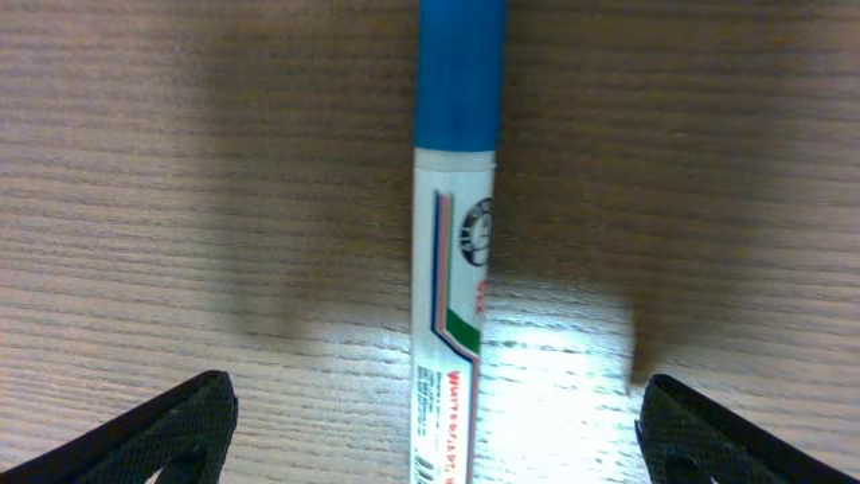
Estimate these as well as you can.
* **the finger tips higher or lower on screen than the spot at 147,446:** Higher
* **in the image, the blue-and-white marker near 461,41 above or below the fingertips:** Above
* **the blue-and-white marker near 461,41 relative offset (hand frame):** Right by 5 mm / up by 71 mm / forward by 7 mm
